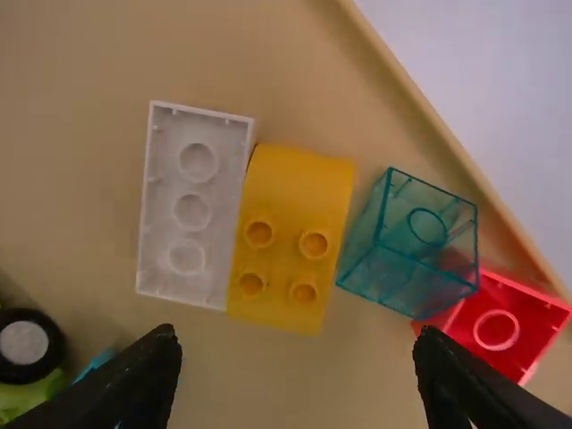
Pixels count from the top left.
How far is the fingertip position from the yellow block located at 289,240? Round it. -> 3 centimetres
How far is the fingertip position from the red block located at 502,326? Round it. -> 6 centimetres
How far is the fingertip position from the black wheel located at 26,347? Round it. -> 10 centimetres
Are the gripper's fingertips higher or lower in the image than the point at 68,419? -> higher
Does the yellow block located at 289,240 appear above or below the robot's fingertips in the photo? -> above
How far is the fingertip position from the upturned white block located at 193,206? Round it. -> 5 centimetres
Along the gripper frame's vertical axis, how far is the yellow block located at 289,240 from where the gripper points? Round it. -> 2 centimetres up
